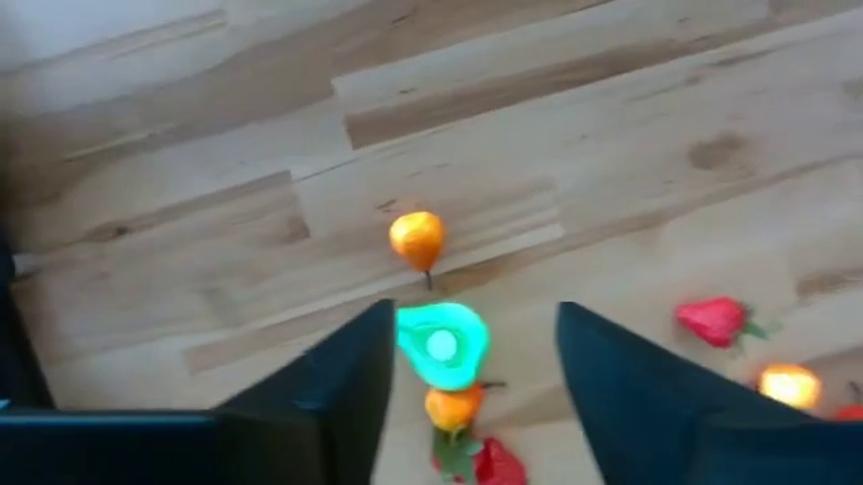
**Question:** Determine whether the gripper lies to the right or left of the red strawberry seen at column 492, row 464 in image coordinates.
(A) left
(B) right
**Answer:** (A) left

**Question:** Seen in this image, does the gripper lie left or right of the small orange fruit seen at column 417, row 239?
(A) left
(B) right
**Answer:** (B) right

**Question:** To put the small orange fruit seen at column 417, row 239 at the red strawberry seen at column 492, row 464, which way in the frame must it move? Choose up or down.
(A) up
(B) down
**Answer:** (B) down

**Question:** After the gripper moves 0.2 m in its pointing direction, are the fingertips short of the point level with the red strawberry seen at column 492, row 464?
(A) No
(B) Yes
**Answer:** (A) No

